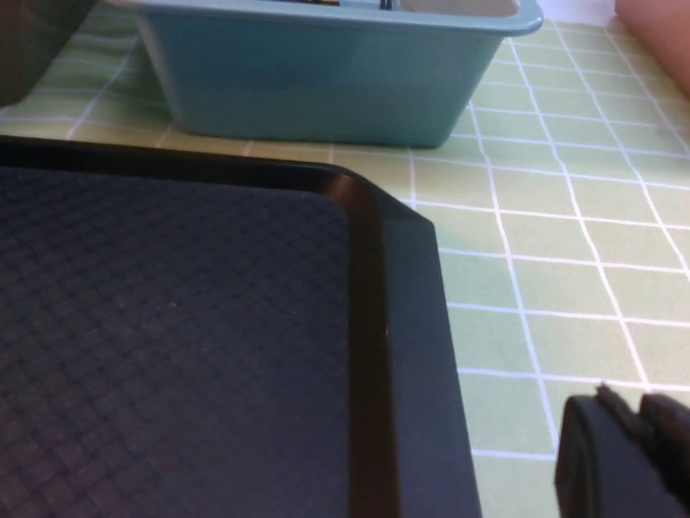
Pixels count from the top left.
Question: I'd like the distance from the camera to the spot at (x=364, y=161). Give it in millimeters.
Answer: Approximately 365 mm

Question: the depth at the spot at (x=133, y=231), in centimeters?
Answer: Approximately 29.8 cm

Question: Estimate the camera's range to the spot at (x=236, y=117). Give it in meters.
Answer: Approximately 0.356 m

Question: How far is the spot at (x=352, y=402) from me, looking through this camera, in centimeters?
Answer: Approximately 23.9 cm

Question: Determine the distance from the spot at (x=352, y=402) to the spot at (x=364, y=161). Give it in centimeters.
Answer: Approximately 16.6 cm

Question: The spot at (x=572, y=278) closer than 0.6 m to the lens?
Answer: Yes

